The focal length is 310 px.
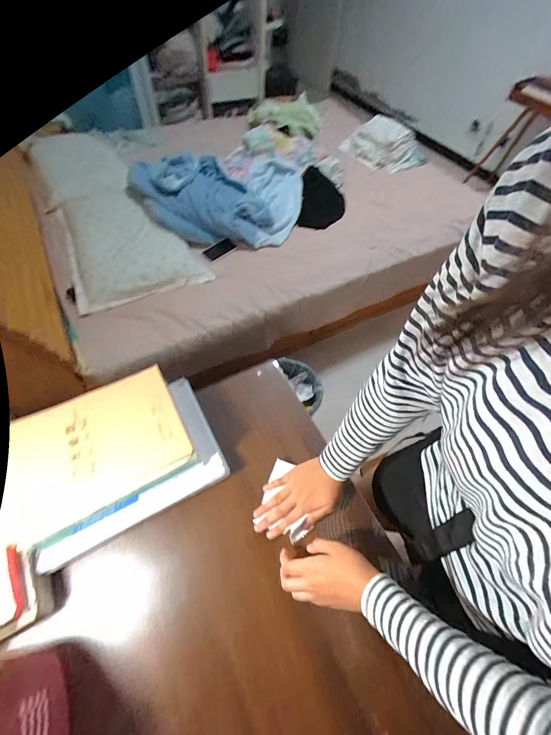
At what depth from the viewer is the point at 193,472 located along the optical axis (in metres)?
0.521

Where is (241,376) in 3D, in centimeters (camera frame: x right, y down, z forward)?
(-7.7, 2.0, 69.5)

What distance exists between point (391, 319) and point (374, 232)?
49.0 centimetres

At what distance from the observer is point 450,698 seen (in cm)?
28.6

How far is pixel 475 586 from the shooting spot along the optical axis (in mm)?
372

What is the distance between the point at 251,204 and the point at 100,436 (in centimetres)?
128.6

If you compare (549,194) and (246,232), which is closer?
(549,194)

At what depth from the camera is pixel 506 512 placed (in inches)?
8.82

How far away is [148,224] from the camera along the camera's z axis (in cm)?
128.7

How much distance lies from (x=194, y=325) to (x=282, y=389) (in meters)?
0.580

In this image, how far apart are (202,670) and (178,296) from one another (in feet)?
3.394

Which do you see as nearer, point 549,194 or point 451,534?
point 549,194

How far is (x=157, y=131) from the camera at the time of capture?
6.158ft

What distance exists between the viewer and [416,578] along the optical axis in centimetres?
53.4

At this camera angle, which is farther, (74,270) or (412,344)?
(74,270)

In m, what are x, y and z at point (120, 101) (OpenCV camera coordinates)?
(-0.788, -1.353, 1.560)

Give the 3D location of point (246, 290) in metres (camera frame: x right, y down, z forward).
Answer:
(-0.115, -0.304, 1.213)

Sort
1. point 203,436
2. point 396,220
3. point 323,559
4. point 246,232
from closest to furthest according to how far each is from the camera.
point 323,559 < point 203,436 < point 246,232 < point 396,220

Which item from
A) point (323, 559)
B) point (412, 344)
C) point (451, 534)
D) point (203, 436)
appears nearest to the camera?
point (412, 344)

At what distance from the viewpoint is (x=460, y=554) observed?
0.389 meters

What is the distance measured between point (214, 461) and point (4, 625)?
1.050 ft

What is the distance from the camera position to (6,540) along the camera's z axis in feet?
1.324

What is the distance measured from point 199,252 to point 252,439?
999mm
